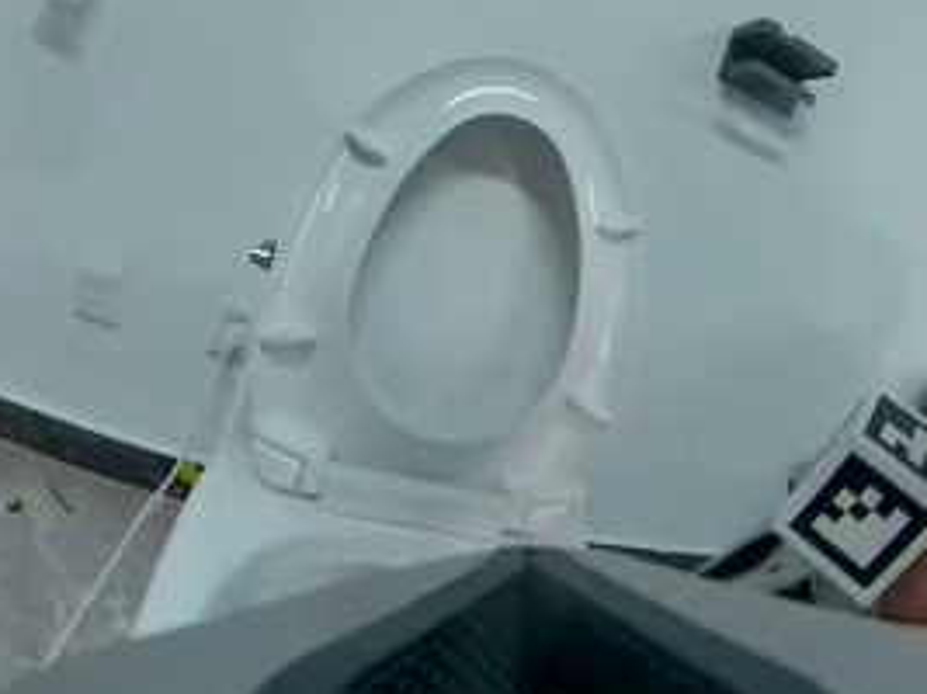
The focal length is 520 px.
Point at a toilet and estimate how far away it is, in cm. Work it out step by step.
Pixel: (442, 348)
Edges: (265, 322), (594, 451)
Span in pixels = √((594 - 265)² + (451 - 322)²) = 353 px
True span ≈ 33.9 cm
Depth = focal length · true span / span in pixels = 520 · 33.9 / 353 = 49.9 cm
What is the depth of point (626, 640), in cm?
7.7
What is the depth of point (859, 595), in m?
0.21
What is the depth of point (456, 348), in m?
0.54
